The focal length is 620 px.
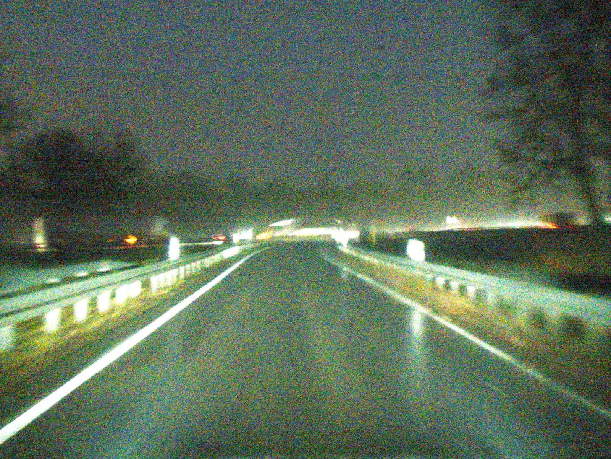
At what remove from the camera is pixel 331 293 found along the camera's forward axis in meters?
16.7

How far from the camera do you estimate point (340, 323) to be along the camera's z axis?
10920 millimetres

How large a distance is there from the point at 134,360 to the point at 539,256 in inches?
363

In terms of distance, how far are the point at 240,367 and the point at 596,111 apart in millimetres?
8324

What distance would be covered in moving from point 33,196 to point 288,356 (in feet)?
74.5

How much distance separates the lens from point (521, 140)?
613 inches

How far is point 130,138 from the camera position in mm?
27948

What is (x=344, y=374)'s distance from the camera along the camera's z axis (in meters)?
6.92

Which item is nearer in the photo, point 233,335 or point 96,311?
point 233,335

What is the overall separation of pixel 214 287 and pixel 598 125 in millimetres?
10981

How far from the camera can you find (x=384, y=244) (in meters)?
61.5

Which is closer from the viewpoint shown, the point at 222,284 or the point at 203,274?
the point at 222,284

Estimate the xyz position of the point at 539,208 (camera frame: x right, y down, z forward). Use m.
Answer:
(6.01, -0.52, 15.92)

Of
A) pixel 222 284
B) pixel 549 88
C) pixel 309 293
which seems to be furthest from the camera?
pixel 222 284

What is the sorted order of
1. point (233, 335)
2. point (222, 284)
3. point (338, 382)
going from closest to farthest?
point (338, 382) → point (233, 335) → point (222, 284)

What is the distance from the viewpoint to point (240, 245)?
42171 millimetres

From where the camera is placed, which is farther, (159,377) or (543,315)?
(543,315)

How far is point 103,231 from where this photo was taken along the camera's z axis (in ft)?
243

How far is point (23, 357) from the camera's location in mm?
7581

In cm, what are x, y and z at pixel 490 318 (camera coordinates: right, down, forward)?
(326, 150, 1094)

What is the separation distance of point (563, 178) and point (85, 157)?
18850 mm

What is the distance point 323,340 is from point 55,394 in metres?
4.14

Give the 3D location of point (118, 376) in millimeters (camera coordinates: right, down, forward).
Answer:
(-2096, 1565, 6906)
